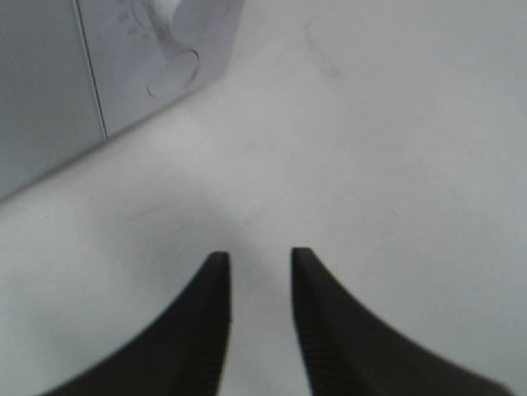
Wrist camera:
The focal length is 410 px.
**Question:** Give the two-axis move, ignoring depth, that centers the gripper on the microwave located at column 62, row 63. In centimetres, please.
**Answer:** Move 8.6 cm to the left and 5.6 cm up.

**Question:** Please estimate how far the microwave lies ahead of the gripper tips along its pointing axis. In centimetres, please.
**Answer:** Around 8.6 cm forward.

